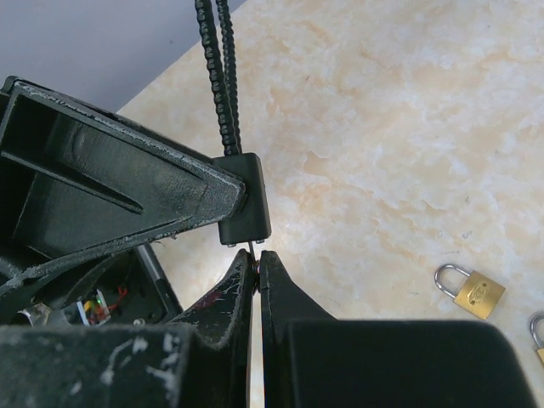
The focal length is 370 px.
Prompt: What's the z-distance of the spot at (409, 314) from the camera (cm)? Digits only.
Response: 37.1

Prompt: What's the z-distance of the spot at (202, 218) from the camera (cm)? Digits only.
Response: 12.4

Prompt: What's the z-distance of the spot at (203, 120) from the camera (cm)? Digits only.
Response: 55.5

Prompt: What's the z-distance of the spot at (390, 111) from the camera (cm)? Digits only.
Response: 45.5

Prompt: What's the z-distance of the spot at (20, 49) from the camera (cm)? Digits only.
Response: 52.4

